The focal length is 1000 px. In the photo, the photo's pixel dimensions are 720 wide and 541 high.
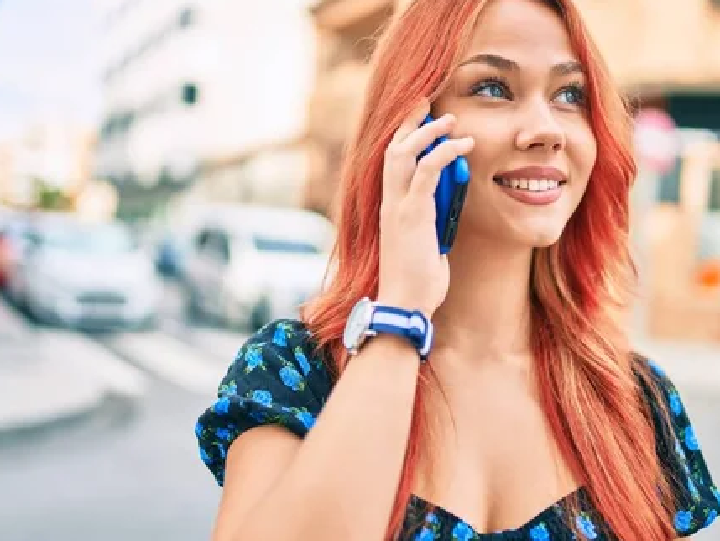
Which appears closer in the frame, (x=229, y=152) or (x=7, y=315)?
(x=7, y=315)

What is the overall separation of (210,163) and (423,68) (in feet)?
139

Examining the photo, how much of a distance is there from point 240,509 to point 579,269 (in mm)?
749

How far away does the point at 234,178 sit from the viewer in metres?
39.9

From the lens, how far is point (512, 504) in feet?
4.38

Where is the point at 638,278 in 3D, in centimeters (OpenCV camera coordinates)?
(49, 1, 173)

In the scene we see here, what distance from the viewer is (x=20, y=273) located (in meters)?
16.5

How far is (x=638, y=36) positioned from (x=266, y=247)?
6991 millimetres

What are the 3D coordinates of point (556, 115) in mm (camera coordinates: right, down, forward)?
(279, -221, 1401)

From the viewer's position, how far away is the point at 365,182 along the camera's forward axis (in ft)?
4.49

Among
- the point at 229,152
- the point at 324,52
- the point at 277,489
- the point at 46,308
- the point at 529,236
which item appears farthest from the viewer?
the point at 229,152

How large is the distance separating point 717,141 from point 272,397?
51.1ft

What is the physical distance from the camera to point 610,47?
16.7 m

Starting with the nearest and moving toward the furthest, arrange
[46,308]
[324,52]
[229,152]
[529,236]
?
[529,236]
[46,308]
[324,52]
[229,152]

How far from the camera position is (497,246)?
56.5 inches

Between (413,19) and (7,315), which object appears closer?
(413,19)

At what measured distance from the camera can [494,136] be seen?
1324 mm

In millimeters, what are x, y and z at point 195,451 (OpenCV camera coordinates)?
(-1177, 1294, 7254)

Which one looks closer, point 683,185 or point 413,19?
point 413,19

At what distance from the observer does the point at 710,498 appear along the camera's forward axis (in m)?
1.50

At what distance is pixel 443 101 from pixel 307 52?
3566 centimetres

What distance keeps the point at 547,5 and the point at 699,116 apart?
51.1 feet

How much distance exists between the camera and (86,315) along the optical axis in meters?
14.1
